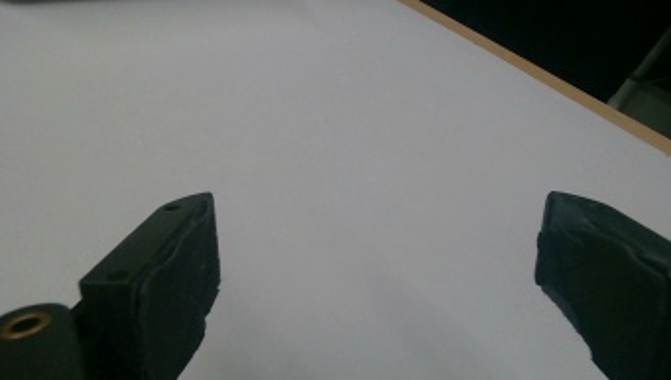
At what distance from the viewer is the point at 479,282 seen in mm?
201

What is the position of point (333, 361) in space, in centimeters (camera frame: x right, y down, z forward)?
(-0.1, 6.3, 15.7)

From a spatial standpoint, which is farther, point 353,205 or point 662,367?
point 353,205

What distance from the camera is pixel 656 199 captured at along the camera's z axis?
0.964 feet

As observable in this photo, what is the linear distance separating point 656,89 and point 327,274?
5.554ft

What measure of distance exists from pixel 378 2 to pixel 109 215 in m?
0.38

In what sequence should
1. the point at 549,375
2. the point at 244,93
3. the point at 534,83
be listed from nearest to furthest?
1. the point at 549,375
2. the point at 244,93
3. the point at 534,83

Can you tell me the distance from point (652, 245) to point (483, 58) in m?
0.38

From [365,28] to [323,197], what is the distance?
240mm

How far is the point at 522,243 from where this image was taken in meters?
0.23

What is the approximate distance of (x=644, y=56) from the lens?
1.54m

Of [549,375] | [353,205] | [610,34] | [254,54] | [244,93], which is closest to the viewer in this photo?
[549,375]

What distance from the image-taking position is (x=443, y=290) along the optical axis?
0.631ft

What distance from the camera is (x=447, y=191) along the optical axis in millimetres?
246

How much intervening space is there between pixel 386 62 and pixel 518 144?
126mm

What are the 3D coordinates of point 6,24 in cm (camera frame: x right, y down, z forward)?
(-20.5, -10.3, 26.7)

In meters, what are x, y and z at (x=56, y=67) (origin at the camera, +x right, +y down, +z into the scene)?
(-0.162, -0.071, 0.247)

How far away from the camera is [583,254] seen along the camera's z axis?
81 millimetres

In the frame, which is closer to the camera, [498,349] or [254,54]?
[498,349]

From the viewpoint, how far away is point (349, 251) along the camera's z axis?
19.7 centimetres

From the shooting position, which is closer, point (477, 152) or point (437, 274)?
point (437, 274)

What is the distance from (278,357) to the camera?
0.15 meters
